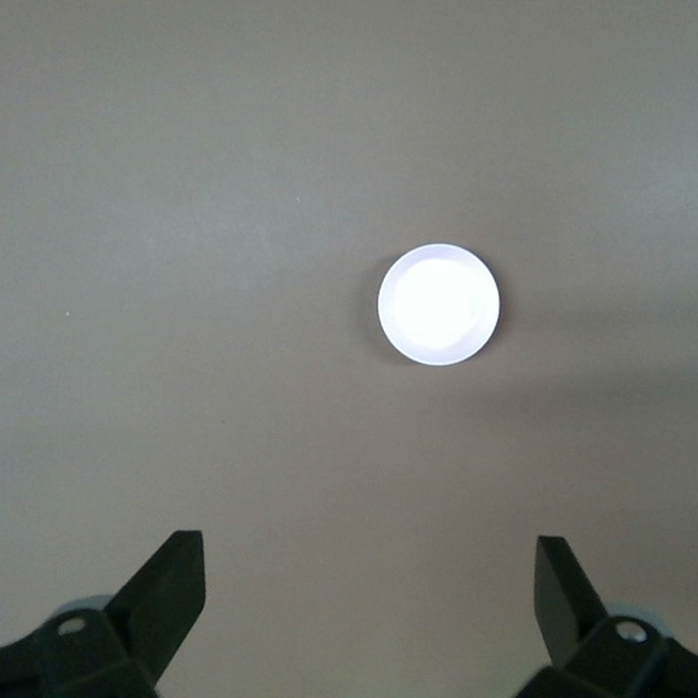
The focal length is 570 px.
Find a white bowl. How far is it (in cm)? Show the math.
Pixel: (439, 304)
Endpoints: (395, 348), (482, 261)
Apparent size = √((482 - 395)² + (348 - 261)²) = 123 px
Real size ≈ 12.7 cm
Depth = focal length × real size / apparent size = 570 × 12.7 / 123 = 58.9 cm
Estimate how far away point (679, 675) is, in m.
0.100
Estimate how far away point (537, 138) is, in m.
0.574
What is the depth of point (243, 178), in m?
0.589
